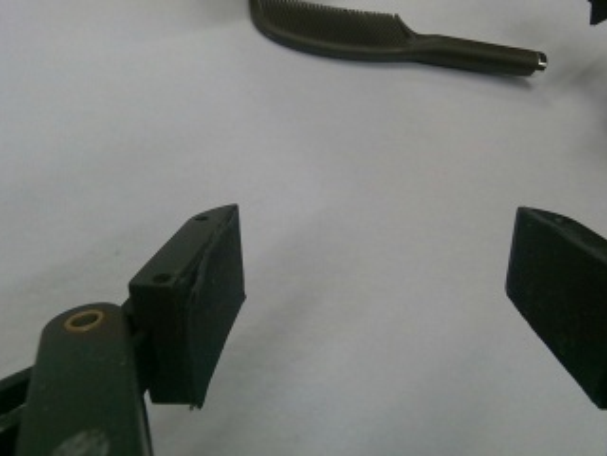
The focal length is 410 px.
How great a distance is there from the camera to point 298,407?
0.456 ft

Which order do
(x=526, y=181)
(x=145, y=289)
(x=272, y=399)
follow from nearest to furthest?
(x=145, y=289), (x=272, y=399), (x=526, y=181)

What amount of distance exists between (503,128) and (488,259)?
0.11m

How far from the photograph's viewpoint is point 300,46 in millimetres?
240

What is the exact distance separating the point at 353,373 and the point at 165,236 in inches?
3.39

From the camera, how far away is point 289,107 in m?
0.21

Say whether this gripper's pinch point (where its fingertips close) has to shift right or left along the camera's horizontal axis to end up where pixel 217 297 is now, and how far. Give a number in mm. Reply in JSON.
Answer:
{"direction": "left", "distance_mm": 36}

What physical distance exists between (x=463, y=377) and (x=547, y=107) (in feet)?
0.79

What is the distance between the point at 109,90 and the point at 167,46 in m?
0.04

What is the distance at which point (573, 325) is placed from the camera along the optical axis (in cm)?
7.7

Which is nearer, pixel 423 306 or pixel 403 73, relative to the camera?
pixel 423 306

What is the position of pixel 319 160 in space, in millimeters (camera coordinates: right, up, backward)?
(8, 33, -201)

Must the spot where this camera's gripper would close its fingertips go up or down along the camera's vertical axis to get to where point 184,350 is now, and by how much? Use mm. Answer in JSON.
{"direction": "down", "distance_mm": 19}

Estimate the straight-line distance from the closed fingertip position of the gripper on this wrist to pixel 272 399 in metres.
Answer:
0.07

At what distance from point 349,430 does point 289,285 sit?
0.183 ft

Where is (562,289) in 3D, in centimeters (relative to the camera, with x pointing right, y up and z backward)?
(5.3, -1.3, -8.0)

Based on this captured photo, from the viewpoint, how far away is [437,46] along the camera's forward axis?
10.64 inches

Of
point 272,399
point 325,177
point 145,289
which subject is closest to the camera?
point 145,289

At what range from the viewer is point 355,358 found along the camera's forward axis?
15.4 centimetres

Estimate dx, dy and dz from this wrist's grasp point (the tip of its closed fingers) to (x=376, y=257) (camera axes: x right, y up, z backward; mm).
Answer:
(14, -11, -70)

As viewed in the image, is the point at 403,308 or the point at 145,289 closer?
the point at 145,289

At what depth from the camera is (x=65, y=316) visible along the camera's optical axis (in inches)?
2.82

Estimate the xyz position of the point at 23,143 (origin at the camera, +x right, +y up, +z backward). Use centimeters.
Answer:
(-10.4, 3.2, -16.1)

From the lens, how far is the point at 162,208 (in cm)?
16.3

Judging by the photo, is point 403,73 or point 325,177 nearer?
point 325,177

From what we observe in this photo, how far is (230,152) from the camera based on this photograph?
18.8cm
